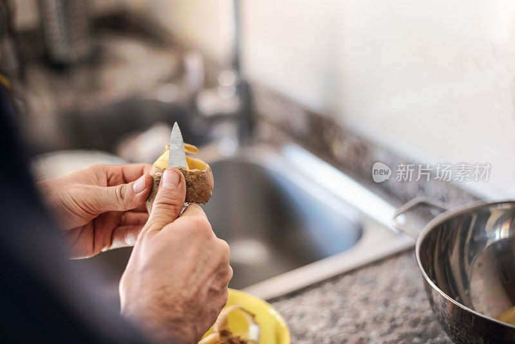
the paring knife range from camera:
84 cm
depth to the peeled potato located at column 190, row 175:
84 cm
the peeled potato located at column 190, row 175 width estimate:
6 cm
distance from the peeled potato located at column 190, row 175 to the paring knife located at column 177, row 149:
3 cm
